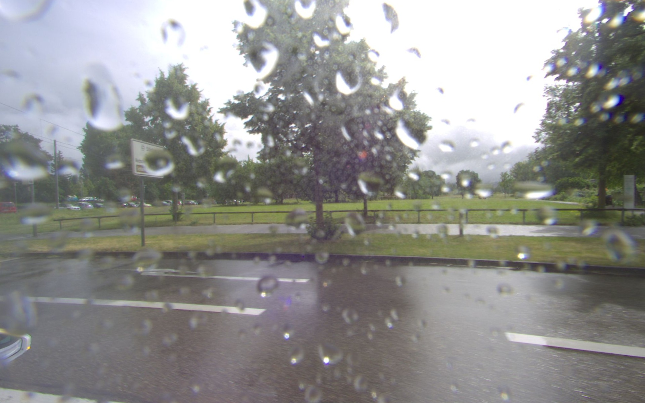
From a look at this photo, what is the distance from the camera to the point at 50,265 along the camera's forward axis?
8.11m

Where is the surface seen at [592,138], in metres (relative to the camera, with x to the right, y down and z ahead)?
(7.04, -1.73, 8.62)

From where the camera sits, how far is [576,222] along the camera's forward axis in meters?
14.6

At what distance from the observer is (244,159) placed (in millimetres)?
57226

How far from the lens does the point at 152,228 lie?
17.1 metres

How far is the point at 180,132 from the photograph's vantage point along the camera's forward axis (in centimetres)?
1931

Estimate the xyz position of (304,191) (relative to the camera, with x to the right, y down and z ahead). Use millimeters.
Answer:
(-2660, -2159, 47302)

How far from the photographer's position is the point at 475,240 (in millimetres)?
10831

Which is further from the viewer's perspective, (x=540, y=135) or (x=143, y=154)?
(x=540, y=135)

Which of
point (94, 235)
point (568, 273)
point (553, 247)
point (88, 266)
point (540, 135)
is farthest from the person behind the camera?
point (540, 135)

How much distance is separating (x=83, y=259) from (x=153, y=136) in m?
15.1

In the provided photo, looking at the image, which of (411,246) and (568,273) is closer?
(568,273)

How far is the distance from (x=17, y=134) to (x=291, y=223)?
7473cm

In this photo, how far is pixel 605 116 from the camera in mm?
8685

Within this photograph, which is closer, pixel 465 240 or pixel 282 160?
pixel 465 240

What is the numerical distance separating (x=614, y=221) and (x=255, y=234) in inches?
606

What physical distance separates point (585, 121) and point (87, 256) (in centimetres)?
1486

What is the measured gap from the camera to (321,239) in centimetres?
1105

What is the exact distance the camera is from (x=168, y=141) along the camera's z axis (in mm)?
20784

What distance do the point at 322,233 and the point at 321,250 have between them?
1932 millimetres

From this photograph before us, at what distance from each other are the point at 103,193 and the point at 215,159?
222 feet

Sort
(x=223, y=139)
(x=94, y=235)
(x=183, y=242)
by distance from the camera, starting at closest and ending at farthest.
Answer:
(x=183, y=242)
(x=94, y=235)
(x=223, y=139)

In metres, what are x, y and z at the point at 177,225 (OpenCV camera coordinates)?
(-8.12, 0.98, 18.47)
